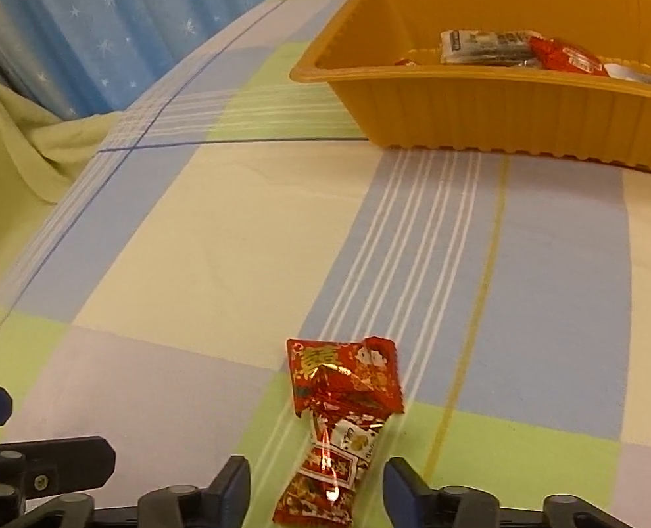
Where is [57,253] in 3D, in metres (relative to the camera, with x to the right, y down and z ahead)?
(-0.199, -0.014, 0.331)

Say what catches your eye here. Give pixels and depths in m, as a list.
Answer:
- twisted candy (327,475): 0.161 m
- flat red packet (346,379): 0.184 m
- orange tray (513,113): 0.244 m

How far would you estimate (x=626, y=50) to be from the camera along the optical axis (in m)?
0.328

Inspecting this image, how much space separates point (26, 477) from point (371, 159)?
0.256 m

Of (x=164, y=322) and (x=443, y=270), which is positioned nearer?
(x=443, y=270)

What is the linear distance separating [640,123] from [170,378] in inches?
10.89

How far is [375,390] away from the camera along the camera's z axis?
0.181m

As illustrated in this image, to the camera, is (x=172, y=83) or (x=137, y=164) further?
(x=172, y=83)

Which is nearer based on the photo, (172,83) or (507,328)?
(507,328)

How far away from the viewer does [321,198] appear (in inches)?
11.41

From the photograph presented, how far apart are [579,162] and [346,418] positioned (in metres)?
0.209

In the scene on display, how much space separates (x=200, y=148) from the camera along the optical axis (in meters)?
0.369

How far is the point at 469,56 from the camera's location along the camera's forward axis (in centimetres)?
34.0

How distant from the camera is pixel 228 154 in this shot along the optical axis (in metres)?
0.350

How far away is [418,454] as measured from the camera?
175 mm

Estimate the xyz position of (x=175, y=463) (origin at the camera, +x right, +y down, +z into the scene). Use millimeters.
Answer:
(-66, 85, 194)

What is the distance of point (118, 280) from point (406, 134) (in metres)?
0.195

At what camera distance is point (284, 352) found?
222 mm
